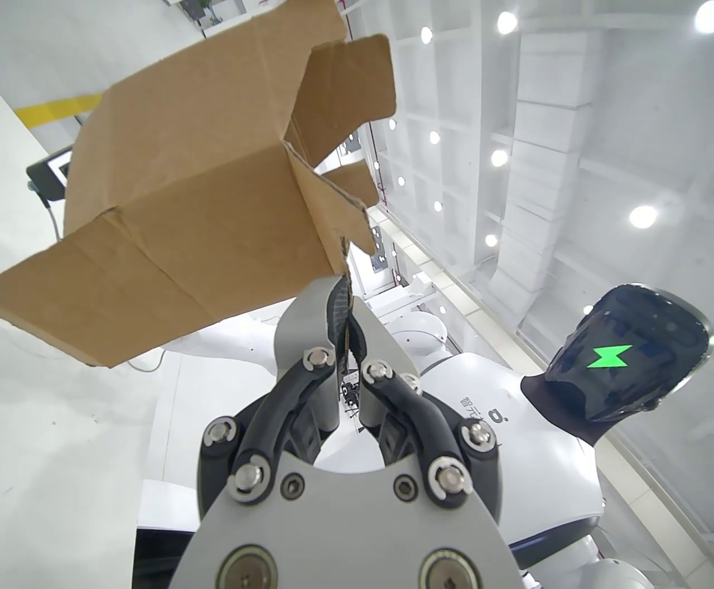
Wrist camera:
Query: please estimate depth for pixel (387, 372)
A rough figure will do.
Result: 87 mm
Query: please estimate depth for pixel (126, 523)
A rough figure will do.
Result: 310 mm
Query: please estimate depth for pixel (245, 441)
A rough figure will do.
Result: 66 mm
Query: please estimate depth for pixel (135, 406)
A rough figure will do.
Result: 405 mm
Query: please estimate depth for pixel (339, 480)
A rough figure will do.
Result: 60 mm
